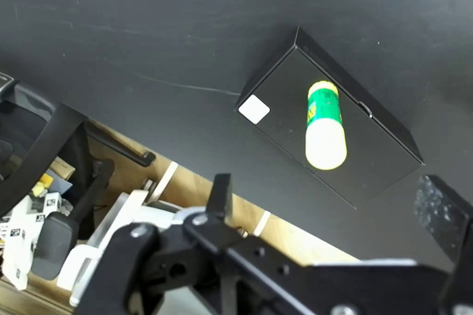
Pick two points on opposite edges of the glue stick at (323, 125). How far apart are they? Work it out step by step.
Real size ≈ 2.9 cm
Opposite edges: (306, 125), (342, 125)
Size in pixels = 342 − 306 = 36 px
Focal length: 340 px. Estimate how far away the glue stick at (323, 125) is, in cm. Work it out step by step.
Distance = focal length × real size ÷ size in pixels = 340 × 2.9 ÷ 36 = 27.4 cm
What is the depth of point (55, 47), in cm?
45.6
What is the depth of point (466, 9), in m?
0.362
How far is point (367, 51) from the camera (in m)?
0.400
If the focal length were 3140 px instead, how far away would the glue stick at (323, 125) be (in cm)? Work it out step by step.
Distance = focal length × real size ÷ size in pixels = 3140 × 2.9 ÷ 36 = 252.9 cm
